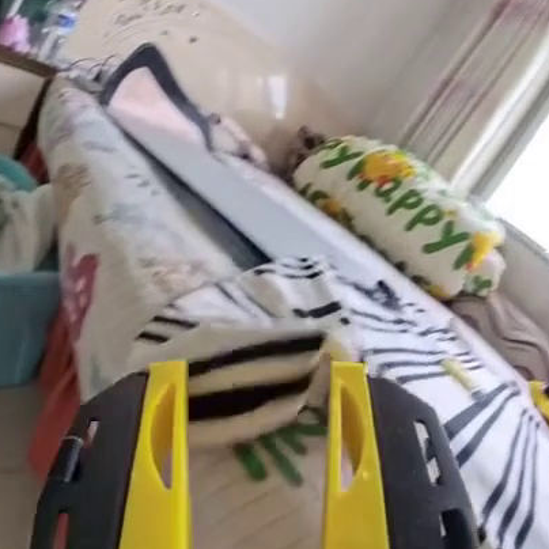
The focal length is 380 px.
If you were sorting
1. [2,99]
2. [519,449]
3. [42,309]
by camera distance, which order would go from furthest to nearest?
[2,99]
[42,309]
[519,449]

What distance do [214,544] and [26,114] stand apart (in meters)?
1.42

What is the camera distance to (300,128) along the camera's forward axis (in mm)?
2268

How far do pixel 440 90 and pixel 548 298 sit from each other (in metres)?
1.48

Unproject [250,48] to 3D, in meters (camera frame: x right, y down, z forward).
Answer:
(-0.116, -1.240, 1.922)

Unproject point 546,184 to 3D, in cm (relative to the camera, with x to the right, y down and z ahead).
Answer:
(170.0, -64.4, 206.0)

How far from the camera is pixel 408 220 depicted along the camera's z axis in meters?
1.66

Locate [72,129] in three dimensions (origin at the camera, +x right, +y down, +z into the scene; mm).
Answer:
(-367, -285, 638)

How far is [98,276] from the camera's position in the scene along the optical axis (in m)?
0.32

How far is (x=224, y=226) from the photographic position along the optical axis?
0.47 m

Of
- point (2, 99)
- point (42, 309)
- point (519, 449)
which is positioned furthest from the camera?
point (2, 99)

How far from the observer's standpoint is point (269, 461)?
170mm

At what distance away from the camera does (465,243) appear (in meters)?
1.55

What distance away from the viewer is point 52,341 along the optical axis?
55.5 cm

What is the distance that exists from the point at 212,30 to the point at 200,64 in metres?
0.20

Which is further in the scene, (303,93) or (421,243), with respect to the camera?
(303,93)

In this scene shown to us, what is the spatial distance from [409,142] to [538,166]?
0.86 metres

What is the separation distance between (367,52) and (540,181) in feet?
4.49

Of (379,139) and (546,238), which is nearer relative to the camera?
(546,238)

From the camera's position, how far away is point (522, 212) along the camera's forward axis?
6.987ft

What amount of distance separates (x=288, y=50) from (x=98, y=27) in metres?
1.07

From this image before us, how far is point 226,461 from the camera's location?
17.1cm
